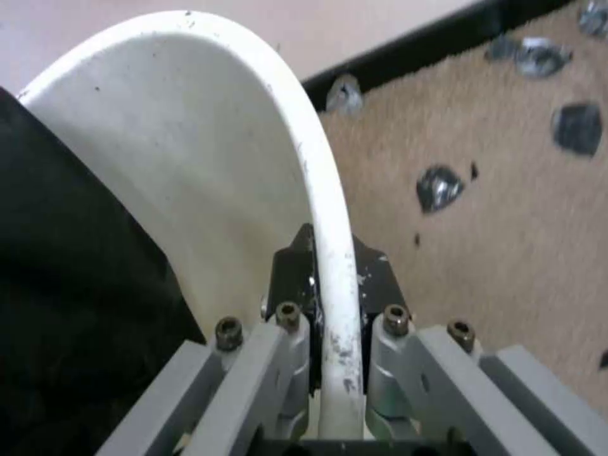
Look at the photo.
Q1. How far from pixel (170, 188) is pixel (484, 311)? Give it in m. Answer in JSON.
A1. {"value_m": 0.353}

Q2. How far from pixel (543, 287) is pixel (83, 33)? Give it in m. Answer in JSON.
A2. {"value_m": 0.603}

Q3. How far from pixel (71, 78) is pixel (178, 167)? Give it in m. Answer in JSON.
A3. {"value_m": 0.072}

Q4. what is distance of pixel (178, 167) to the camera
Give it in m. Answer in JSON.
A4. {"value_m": 0.222}

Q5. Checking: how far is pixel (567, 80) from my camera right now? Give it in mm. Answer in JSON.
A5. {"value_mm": 408}

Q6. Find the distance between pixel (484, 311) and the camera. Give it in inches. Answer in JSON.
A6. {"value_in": 14.2}

